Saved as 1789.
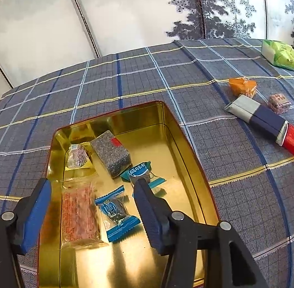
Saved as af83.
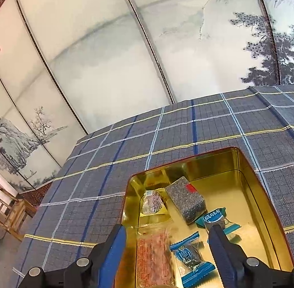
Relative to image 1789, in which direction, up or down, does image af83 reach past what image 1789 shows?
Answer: up
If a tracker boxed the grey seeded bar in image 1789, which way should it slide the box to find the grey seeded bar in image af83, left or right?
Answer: right
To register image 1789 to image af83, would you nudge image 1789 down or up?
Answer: down
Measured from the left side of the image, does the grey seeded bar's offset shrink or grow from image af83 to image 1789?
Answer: shrink
